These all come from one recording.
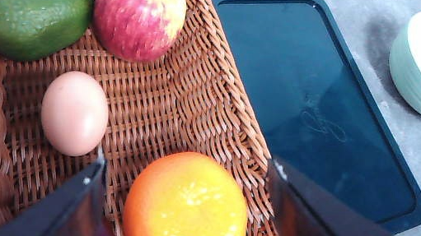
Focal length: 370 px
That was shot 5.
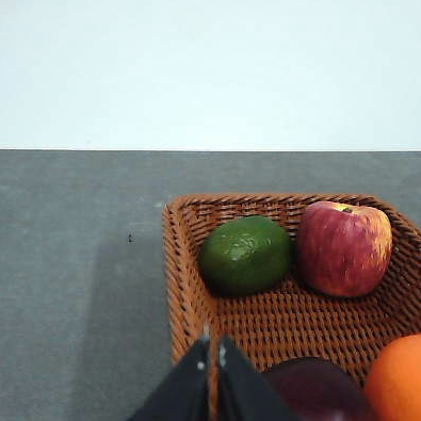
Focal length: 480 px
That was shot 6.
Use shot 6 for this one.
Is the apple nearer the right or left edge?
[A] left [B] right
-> [B] right
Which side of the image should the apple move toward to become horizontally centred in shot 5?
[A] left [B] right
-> [B] right
